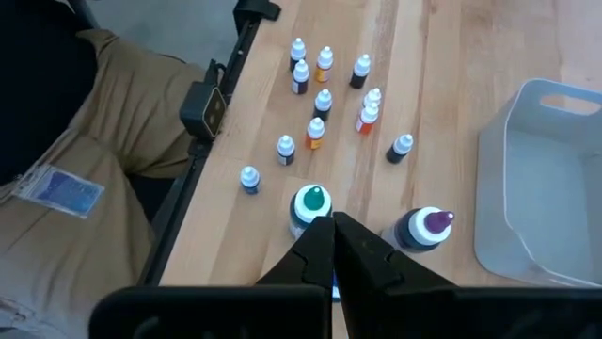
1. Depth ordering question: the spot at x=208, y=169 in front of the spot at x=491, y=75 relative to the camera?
Yes.
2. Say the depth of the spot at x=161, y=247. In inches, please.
12.0
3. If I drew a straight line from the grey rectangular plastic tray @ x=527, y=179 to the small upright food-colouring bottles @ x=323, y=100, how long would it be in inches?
10.0
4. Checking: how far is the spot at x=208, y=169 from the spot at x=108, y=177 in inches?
13.4
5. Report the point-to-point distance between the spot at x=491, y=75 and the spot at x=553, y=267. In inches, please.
9.7
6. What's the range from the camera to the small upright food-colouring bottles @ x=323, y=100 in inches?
13.1
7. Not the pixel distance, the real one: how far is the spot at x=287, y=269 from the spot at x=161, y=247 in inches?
11.1
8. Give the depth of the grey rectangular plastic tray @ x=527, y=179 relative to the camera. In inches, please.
13.8
